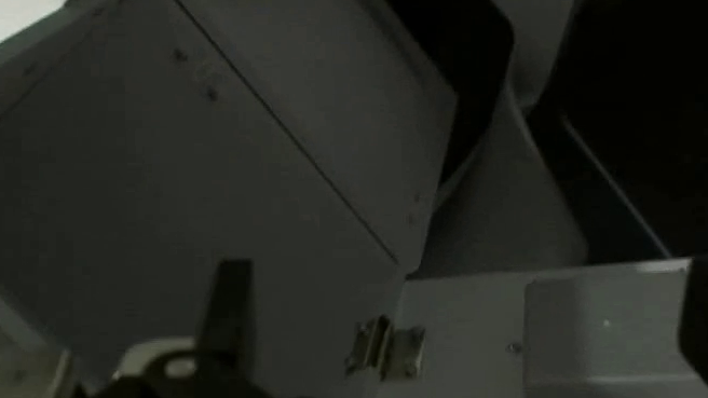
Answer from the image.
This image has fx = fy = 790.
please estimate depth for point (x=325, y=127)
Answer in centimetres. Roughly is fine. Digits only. 51
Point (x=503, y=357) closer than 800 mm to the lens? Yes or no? yes
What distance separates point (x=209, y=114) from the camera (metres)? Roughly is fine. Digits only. 0.42
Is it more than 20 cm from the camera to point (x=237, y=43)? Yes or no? yes
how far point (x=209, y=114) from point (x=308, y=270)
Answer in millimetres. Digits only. 98
